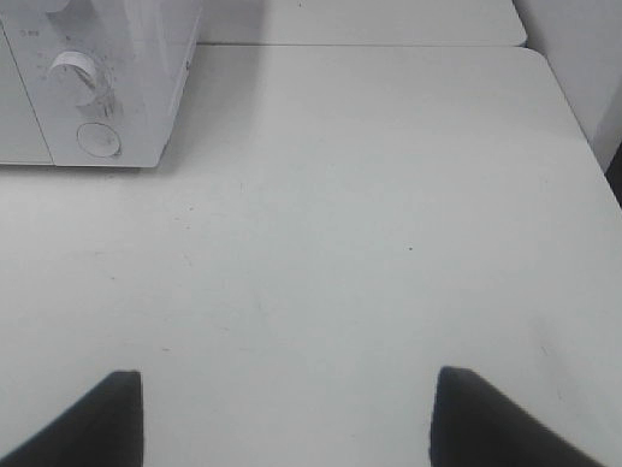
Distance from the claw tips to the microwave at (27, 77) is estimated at 44 cm.
